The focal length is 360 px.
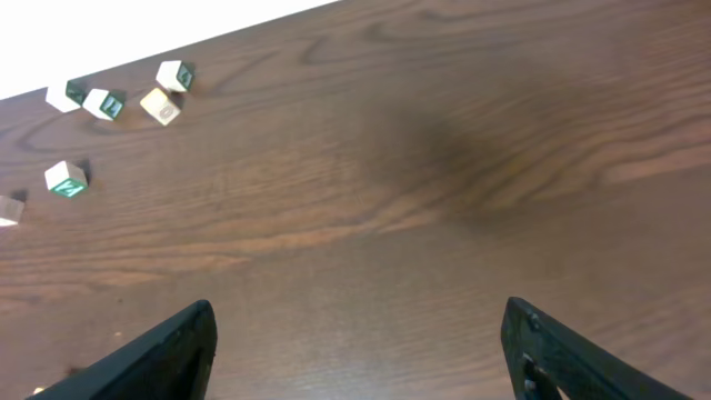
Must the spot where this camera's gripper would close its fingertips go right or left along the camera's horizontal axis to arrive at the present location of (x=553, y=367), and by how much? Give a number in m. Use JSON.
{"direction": "right", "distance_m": 0.044}

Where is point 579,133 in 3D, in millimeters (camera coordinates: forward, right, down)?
(370, 235, -67)

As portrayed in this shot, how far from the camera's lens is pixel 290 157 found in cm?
42.9

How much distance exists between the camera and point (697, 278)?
304mm

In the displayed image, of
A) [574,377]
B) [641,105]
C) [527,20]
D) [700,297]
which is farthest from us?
[527,20]

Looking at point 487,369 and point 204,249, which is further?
point 204,249

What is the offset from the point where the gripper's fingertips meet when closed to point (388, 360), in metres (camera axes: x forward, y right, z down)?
(0.233, 0.033, 0.113)

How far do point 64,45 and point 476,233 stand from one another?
0.59 meters

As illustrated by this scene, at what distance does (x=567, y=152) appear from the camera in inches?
14.38

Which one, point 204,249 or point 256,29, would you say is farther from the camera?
point 256,29

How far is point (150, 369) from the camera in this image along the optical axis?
2.80 inches

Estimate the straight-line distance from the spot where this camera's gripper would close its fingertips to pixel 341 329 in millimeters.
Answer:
268

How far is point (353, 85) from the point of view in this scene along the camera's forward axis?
0.45 m

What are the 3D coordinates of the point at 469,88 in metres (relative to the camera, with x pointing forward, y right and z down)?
(0.415, 0.136, -0.127)

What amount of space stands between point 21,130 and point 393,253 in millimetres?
593

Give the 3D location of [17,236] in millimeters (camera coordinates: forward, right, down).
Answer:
(468, -439, 50)

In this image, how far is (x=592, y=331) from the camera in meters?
0.30

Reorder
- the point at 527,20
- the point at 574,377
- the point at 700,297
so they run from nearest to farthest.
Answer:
the point at 574,377 < the point at 700,297 < the point at 527,20

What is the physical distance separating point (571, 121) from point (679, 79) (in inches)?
4.58

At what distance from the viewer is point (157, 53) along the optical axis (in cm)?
53.7

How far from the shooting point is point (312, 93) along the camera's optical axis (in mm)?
457

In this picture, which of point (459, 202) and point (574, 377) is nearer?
point (574, 377)

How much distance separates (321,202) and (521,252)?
0.683 ft

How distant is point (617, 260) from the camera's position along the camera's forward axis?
32.1 centimetres

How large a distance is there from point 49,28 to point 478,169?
1.878 feet

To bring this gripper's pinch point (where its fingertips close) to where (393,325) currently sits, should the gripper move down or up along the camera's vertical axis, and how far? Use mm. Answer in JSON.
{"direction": "down", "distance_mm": 84}

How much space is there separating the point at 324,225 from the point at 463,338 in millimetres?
175
